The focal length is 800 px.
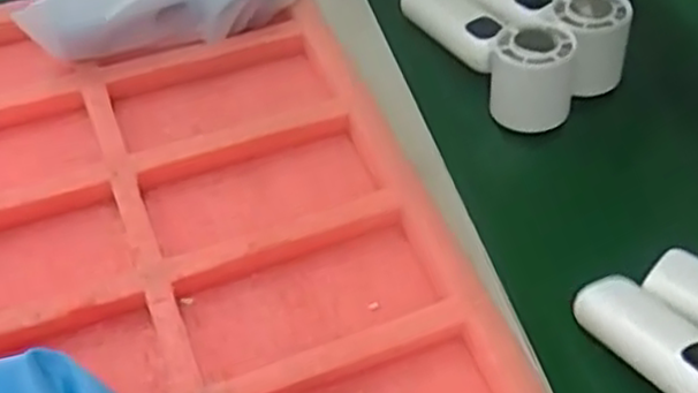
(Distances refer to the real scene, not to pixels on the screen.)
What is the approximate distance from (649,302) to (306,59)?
27.7 cm

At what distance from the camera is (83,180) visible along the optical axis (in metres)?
0.478

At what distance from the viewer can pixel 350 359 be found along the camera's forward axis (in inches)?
16.15

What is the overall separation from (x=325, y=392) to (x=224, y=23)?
273 mm

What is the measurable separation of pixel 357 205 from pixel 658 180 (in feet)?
1.667

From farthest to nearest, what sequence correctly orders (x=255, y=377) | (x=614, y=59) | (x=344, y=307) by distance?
1. (x=614, y=59)
2. (x=344, y=307)
3. (x=255, y=377)

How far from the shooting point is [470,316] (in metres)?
0.423

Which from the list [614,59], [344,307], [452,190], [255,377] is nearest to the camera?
[255,377]

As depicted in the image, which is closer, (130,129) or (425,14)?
(130,129)

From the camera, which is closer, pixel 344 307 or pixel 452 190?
pixel 344 307

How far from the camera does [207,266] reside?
1.443 feet

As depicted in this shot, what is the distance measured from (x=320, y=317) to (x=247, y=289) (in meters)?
0.045

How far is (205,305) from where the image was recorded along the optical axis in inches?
17.40

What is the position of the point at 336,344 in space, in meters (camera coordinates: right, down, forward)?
(-0.006, 0.077, 0.412)

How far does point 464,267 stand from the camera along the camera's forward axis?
1.473 ft

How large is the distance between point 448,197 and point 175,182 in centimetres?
16.8

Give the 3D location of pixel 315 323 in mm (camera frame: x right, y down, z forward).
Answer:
(-19, 70, 438)

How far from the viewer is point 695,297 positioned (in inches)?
17.72

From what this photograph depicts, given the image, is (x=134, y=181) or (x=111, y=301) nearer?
(x=111, y=301)

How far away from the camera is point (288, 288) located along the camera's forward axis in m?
0.452

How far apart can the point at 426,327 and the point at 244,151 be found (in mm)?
167

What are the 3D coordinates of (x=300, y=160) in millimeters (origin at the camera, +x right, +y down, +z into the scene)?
(-32, -23, 513)

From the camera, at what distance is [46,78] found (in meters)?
0.523
